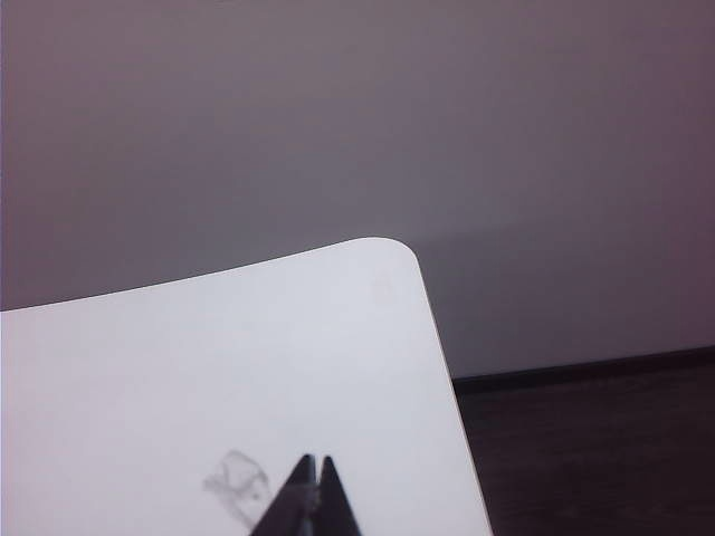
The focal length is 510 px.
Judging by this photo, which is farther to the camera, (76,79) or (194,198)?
(194,198)

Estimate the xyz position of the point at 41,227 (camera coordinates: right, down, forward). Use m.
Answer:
(-0.514, -0.063, 0.815)

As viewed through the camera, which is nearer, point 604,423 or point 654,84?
point 654,84

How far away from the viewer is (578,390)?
48.30 inches

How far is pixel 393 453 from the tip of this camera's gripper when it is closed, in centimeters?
24.4

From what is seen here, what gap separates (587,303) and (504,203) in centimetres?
33.5

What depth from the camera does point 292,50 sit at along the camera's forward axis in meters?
0.653

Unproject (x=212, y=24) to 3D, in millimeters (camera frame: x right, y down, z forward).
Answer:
(-185, -297, 625)

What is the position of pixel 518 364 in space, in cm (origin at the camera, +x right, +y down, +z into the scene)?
(35.4, 22.4, 116.2)

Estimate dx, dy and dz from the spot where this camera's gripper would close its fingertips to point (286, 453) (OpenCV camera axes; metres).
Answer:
(-0.042, 0.086, 0.238)

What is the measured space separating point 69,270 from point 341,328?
67.7 cm

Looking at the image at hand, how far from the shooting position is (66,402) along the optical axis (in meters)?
0.391

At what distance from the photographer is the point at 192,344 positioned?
0.425 metres

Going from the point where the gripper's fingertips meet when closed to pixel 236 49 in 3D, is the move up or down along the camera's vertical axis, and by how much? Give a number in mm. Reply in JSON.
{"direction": "up", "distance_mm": 312}

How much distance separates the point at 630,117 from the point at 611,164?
0.077 meters

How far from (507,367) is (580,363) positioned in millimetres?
164

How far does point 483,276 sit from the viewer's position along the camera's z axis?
37.56 inches

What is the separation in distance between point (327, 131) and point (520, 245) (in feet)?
1.320

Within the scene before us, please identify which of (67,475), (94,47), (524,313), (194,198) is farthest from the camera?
(524,313)

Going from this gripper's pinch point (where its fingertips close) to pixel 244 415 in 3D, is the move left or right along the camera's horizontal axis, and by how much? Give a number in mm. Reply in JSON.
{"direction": "left", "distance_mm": 76}

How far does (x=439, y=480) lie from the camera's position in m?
0.306

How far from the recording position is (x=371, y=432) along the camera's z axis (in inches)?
13.35

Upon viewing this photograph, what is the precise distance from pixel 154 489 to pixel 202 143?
52.8 cm

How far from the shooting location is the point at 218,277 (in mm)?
492

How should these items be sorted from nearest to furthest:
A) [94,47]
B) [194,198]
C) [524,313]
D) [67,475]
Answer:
[67,475]
[94,47]
[194,198]
[524,313]

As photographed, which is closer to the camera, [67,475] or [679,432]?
[67,475]

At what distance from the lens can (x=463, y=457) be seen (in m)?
0.315
